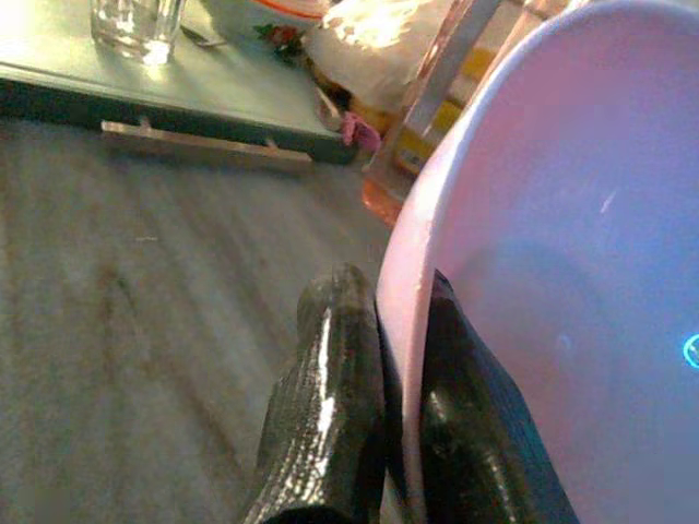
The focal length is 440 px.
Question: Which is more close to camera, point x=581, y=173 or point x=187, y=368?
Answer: point x=581, y=173

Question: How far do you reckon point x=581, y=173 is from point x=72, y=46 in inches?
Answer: approx. 13.3 inches

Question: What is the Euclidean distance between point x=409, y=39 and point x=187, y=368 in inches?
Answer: approx. 13.9 inches

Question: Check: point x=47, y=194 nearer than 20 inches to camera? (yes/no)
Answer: yes

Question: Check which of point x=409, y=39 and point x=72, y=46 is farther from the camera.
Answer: point x=409, y=39

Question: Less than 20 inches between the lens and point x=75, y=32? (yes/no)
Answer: yes

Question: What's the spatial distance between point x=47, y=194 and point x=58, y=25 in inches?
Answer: approx. 7.1 inches

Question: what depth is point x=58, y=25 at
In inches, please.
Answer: approx. 12.6 inches

